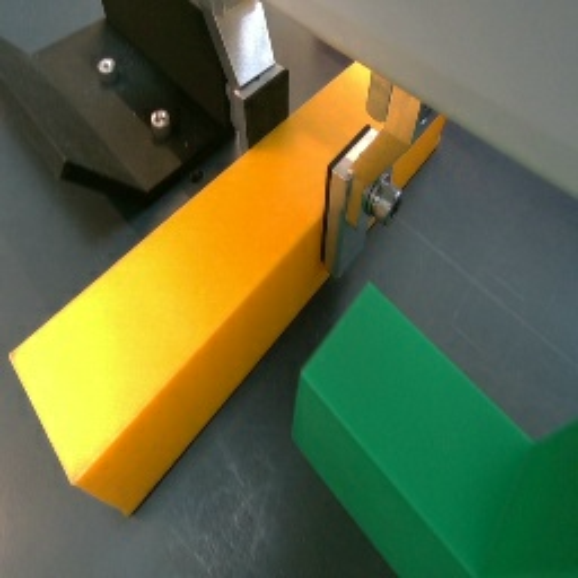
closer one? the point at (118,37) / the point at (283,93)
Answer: In this photo, of the point at (118,37) and the point at (283,93), the one closer to the camera is the point at (283,93).
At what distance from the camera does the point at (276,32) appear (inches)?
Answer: The depth at the point at (276,32) is 9.5 inches.
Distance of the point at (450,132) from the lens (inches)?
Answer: The camera sees the point at (450,132) at a depth of 7.9 inches.
